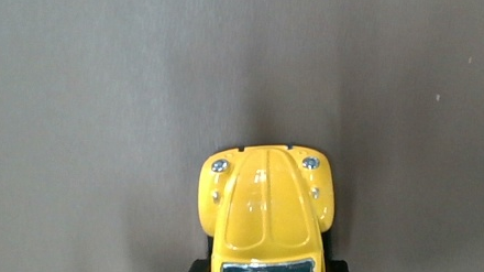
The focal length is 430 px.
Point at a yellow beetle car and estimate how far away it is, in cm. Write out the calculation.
Pixel: (266, 196)
Opposite edges: (211, 263), (323, 263)
Size in the image = 323 − 211 = 112 px
True size ≈ 3.6 cm
Distance = focal length × true size / size in the image = 430 × 3.6 / 112 = 13.8 cm
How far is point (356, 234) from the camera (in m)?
0.17
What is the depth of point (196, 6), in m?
0.15
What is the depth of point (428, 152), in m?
0.17
